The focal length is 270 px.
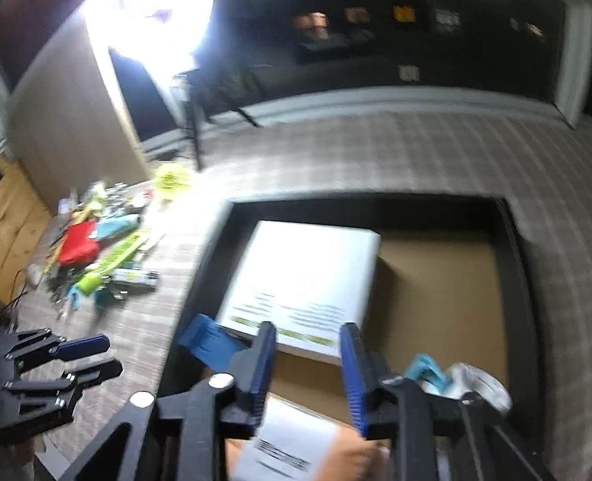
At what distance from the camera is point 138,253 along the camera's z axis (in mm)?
375

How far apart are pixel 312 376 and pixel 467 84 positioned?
2.034 feet

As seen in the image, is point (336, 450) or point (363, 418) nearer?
point (363, 418)

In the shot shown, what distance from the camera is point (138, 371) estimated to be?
261 mm

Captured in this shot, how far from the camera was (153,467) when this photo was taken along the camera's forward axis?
44mm

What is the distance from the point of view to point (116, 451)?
4.3 centimetres

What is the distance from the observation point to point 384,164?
368mm

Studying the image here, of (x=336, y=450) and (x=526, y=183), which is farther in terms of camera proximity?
(x=526, y=183)

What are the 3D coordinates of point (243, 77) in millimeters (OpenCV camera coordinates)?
(-111, -343, 489)

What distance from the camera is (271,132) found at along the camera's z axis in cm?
49.7

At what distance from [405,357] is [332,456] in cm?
11.1

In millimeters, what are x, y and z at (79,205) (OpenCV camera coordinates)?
(-564, -102, 535)

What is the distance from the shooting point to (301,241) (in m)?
0.266

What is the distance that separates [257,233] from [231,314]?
0.303 ft

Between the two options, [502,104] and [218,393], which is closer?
[218,393]

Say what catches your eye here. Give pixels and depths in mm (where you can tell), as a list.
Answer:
- tan wall panel (65, 120)
- pale ledge (350, 98): 493 mm

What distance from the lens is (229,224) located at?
315mm

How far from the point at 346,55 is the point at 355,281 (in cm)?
45.9
